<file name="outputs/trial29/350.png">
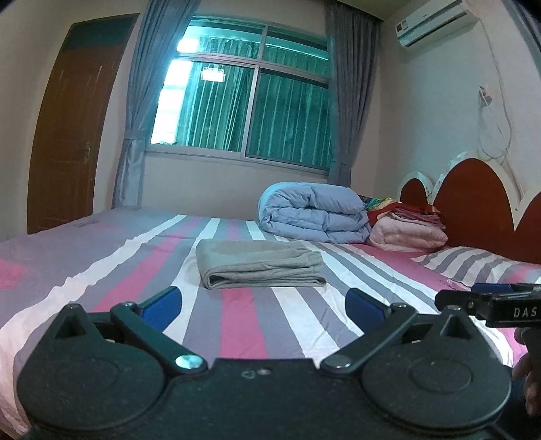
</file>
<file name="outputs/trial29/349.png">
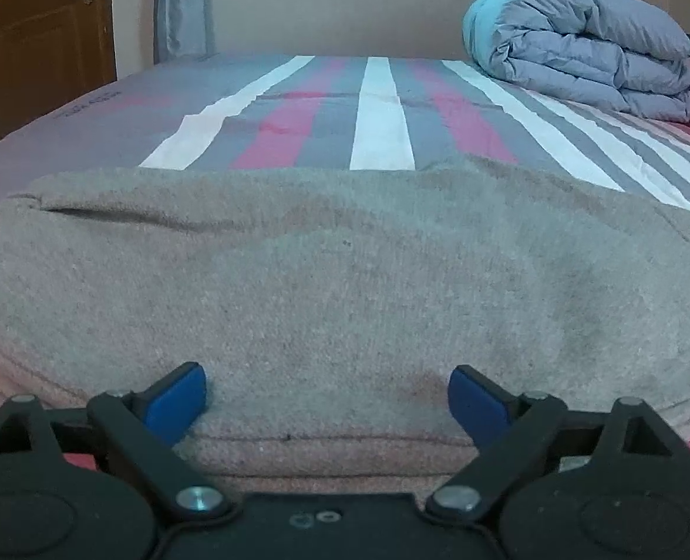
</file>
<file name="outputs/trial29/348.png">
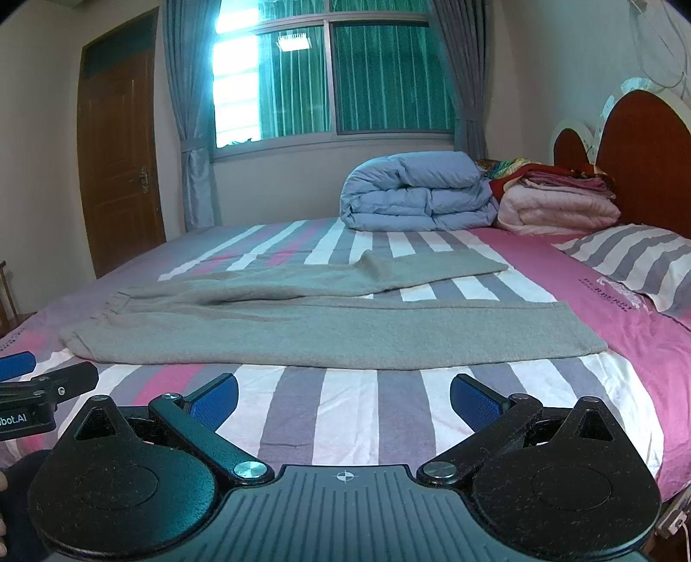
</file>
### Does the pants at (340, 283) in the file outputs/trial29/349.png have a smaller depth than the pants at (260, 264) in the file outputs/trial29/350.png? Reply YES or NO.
YES

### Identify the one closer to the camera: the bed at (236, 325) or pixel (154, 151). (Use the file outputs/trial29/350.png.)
the bed at (236, 325)

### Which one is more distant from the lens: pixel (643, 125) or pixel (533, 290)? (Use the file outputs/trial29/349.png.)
pixel (643, 125)

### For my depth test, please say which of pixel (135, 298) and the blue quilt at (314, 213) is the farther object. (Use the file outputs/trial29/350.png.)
the blue quilt at (314, 213)

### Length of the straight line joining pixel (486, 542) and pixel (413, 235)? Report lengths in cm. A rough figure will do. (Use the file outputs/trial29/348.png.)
around 98 cm

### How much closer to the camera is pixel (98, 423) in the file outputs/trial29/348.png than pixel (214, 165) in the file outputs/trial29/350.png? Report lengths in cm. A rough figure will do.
183 cm

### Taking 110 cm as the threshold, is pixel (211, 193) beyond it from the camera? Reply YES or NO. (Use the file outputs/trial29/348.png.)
YES

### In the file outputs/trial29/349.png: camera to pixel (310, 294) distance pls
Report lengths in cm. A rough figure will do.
around 18 cm

